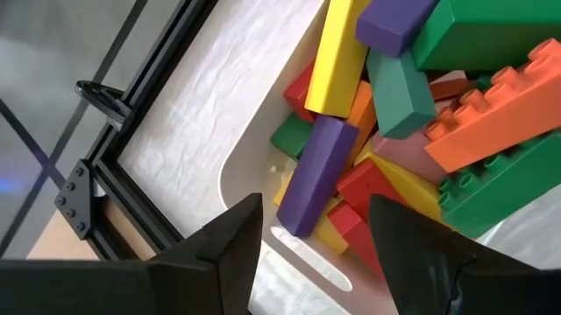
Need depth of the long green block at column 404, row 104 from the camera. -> It's 13.2 cm away.
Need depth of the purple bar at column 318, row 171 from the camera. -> It's 16.6 cm away.
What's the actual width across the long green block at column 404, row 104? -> About 2.7 cm, judging by the image.
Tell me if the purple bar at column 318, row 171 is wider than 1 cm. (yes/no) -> Yes.
